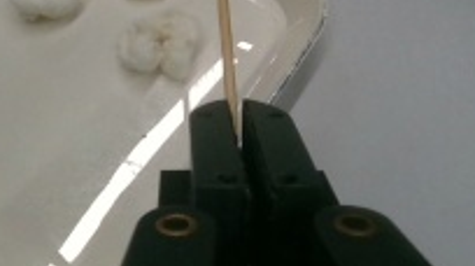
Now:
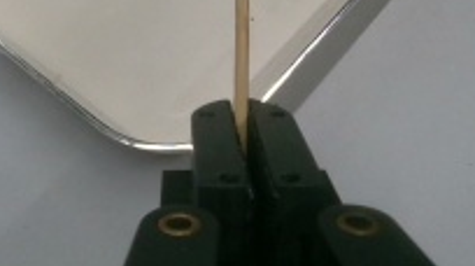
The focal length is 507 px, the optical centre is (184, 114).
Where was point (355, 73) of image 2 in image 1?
hidden
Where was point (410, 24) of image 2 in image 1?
[322, 128]
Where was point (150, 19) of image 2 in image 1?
[24, 142]
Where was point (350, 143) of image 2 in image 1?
out of view
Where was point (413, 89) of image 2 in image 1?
hidden
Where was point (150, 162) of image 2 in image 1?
out of view
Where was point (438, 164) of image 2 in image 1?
out of view
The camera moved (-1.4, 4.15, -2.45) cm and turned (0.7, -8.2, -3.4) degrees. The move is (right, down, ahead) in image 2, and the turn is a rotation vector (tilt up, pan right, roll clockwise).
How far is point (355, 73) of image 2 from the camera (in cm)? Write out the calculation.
Same point in image 1: hidden, so can't triangulate
Estimated depth ~ 16.8 cm
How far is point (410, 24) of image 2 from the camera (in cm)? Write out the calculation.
Same point in image 1: (322, 128)
Lens distortion: small
With the camera's turn undone = (322, 128) rotated by (-0.7, 8.2, 3.4) degrees = (402, 146)
Parallax in y = 146 - 24 = 122 px
Pixels from centre = 146 - 114 = 32 px
Depth = (focal length * move down - pixels from centre * move ahead) / parallax = (507 * 4.15 - 32 * (-2.45)) / 122 = (2104.05 - (-78.4)) / 122 = 2182.45 / 122 = 17.9 cm
